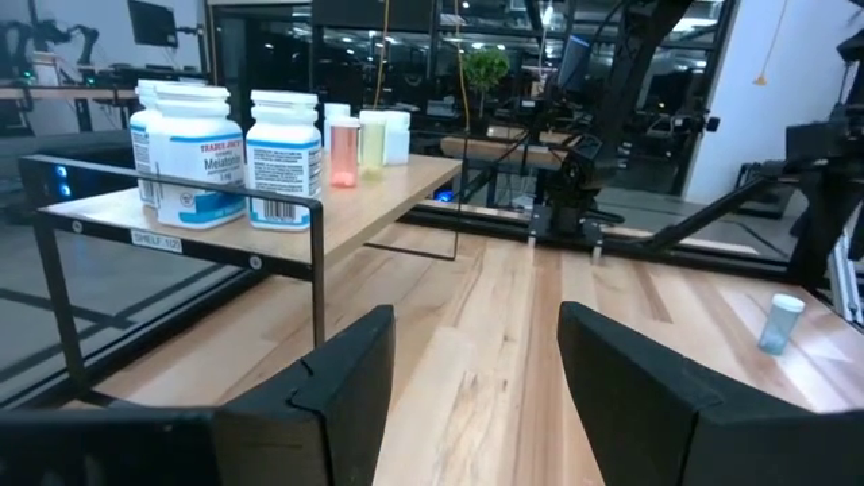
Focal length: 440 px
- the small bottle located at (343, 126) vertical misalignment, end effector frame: 2.4 cm up
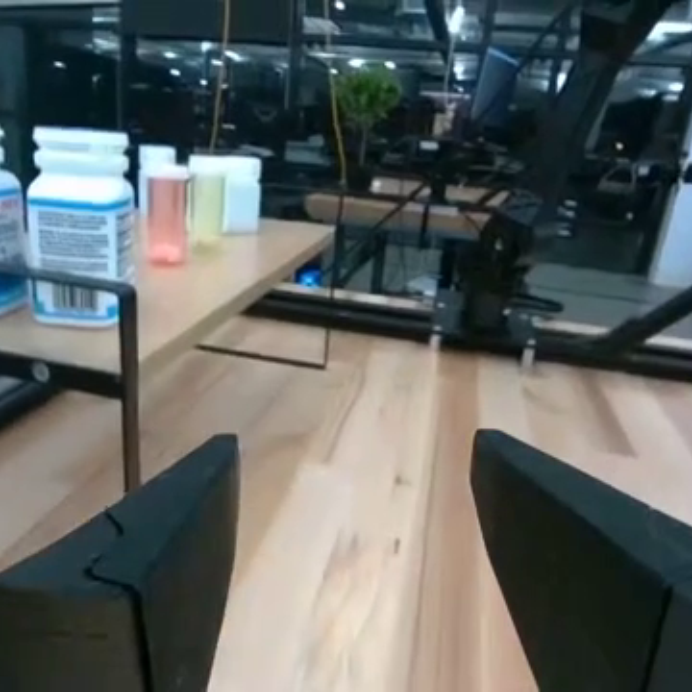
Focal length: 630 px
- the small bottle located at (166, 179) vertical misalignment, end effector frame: 2.4 cm up
